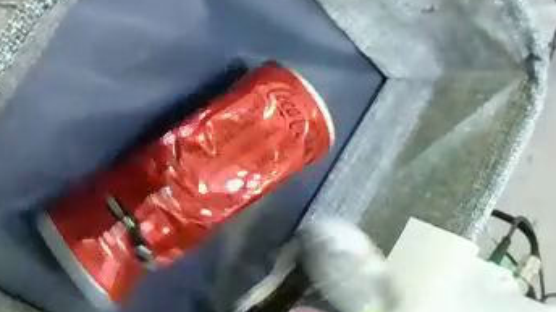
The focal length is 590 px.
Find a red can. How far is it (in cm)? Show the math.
Location: (151, 207)
Edges: (65, 268), (313, 90)
Apparent span = sqrt((313 - 65)^2 + (268 - 90)^2) = 305 px
Real span: about 12.9 cm
Depth = focal length * real span / apparent span = 590 * 12.9 / 305 = 25.0 cm
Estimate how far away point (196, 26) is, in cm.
26.3
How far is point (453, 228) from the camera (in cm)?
28.0
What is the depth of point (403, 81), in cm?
32.7
